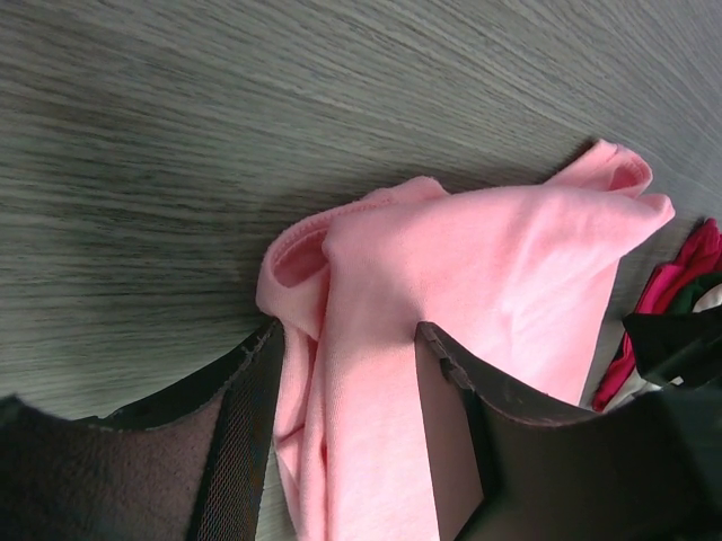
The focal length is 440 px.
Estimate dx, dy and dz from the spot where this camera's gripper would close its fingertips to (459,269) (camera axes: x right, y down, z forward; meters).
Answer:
(0.037, -0.019, 0.005)

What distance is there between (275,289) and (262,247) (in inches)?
0.56

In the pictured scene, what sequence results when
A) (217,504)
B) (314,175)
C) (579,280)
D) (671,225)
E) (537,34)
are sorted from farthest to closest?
(671,225), (579,280), (537,34), (314,175), (217,504)

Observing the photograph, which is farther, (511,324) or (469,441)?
(511,324)

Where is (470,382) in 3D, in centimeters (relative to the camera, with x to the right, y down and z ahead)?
(2.2, 2.2, 8.8)

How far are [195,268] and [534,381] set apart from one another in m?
0.205

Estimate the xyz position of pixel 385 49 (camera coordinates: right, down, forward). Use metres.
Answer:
(0.007, -0.067, 0.131)

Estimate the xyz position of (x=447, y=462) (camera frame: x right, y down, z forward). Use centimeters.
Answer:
(1.9, 4.2, 9.7)

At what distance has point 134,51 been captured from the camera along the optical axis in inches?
3.69

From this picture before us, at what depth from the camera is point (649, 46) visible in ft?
0.748

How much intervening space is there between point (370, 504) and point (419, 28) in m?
0.182

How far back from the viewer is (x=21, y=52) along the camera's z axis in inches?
3.27

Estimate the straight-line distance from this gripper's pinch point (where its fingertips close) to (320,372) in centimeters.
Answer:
2.0

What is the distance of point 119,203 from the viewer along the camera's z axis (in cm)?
10.5

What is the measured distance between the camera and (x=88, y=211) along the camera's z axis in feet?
0.332

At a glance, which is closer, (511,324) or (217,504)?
(217,504)

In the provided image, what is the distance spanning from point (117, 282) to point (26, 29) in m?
0.057

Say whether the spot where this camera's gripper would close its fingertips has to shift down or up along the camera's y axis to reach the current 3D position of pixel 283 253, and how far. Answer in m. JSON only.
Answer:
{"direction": "up", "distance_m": 0.024}

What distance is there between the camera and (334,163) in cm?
13.8

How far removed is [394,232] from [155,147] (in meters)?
0.069

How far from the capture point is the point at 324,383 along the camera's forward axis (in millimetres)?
154

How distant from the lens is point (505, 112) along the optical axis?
179mm

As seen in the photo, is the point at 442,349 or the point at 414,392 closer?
the point at 442,349

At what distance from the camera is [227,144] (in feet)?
0.376

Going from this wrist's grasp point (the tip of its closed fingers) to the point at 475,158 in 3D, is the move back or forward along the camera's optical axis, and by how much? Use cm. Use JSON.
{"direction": "forward", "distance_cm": 3.0}

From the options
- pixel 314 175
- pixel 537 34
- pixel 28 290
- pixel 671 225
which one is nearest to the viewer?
pixel 28 290
